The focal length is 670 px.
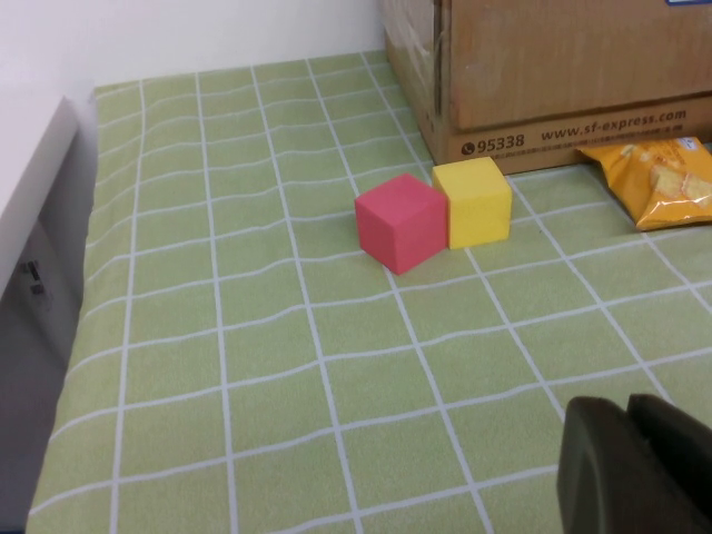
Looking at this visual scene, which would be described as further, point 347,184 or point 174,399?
point 347,184

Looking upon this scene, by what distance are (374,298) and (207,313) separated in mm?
95

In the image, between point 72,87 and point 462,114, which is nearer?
point 462,114

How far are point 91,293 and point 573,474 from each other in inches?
14.40

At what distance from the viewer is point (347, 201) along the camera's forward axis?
0.46 m

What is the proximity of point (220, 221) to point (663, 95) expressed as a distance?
295 millimetres

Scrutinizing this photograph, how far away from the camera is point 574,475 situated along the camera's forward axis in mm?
105

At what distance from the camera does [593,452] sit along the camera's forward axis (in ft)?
0.30

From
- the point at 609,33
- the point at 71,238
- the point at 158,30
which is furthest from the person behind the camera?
the point at 71,238

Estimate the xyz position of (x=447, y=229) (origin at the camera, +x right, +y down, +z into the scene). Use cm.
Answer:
(5.6, -2.7, 39.6)

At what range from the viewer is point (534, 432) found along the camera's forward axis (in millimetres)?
301

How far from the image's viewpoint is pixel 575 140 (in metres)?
0.44

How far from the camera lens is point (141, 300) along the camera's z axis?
39.5cm

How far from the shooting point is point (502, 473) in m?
0.29

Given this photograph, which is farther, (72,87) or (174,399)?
(72,87)

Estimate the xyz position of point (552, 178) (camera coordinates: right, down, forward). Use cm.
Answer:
(13.4, -6.6, 45.4)

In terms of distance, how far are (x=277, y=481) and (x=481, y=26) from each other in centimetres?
26.7

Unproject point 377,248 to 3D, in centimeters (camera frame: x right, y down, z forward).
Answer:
(1.5, -1.6, 39.6)

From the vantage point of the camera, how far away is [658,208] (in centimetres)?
39.6

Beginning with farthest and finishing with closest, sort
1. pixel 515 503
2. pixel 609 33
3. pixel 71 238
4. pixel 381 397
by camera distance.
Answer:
1. pixel 71 238
2. pixel 609 33
3. pixel 381 397
4. pixel 515 503

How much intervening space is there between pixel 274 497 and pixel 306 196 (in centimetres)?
23.2

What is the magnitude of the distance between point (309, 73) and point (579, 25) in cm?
29.4

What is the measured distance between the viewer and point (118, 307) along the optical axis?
393mm
